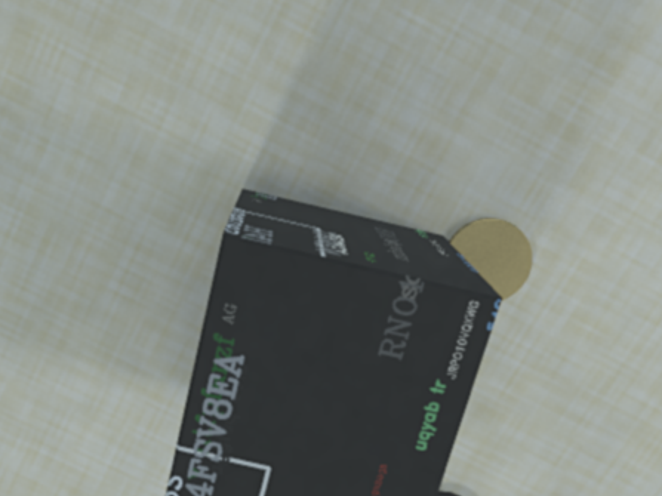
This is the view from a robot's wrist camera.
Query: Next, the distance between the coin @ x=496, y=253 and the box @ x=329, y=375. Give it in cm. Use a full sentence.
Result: The segment joining the coin @ x=496, y=253 and the box @ x=329, y=375 has a length of 7.9 centimeters.
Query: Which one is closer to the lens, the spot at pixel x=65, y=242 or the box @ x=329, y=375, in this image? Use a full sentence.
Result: When the spot at pixel x=65, y=242 and the box @ x=329, y=375 are compared by distance to the camera, the closer is the box @ x=329, y=375.
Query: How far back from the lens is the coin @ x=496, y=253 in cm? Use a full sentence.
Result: The range from the camera to the coin @ x=496, y=253 is 21.4 centimeters.
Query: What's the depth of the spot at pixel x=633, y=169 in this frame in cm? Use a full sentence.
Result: The depth of the spot at pixel x=633, y=169 is 21.3 centimeters.
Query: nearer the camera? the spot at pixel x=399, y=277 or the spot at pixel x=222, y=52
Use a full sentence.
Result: Between the spot at pixel x=399, y=277 and the spot at pixel x=222, y=52, the one closer to the camera is the spot at pixel x=399, y=277.
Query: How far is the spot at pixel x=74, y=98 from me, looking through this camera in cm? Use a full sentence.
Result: By my estimate, the spot at pixel x=74, y=98 is 20.1 centimeters from the camera.
